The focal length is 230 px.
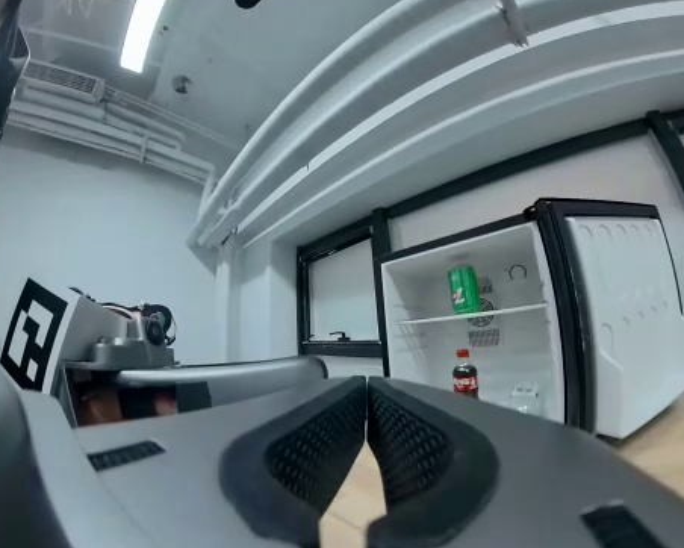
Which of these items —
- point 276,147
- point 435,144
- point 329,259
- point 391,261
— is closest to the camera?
point 391,261

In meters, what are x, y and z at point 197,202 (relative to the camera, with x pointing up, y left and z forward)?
(0.825, 1.718, 2.440)

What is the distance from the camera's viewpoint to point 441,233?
120.4 cm

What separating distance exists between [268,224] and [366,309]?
4.075ft

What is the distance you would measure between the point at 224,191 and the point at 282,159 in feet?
1.836

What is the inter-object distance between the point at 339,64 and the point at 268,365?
1.041 metres

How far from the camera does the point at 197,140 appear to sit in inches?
88.10

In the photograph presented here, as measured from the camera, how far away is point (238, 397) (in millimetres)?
93

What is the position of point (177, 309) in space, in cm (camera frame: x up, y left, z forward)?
(-36.2, 166.0, 208.3)

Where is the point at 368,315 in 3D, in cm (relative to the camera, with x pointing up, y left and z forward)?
(-27.6, -17.2, 148.7)

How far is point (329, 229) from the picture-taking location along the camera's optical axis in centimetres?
175.8

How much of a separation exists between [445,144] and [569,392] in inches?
40.76

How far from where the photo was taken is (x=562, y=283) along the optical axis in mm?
268

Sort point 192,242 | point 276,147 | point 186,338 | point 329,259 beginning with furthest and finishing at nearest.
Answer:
point 192,242 > point 186,338 > point 329,259 > point 276,147

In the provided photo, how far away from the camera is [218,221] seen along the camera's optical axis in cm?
201.4

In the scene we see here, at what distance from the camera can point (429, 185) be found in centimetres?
119.2

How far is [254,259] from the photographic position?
2134mm

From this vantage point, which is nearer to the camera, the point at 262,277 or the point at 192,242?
the point at 262,277

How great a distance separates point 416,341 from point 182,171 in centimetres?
278.6

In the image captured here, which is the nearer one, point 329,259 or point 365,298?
point 365,298

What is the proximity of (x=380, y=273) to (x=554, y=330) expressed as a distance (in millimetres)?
415

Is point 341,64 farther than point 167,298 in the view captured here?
No

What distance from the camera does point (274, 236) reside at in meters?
1.919
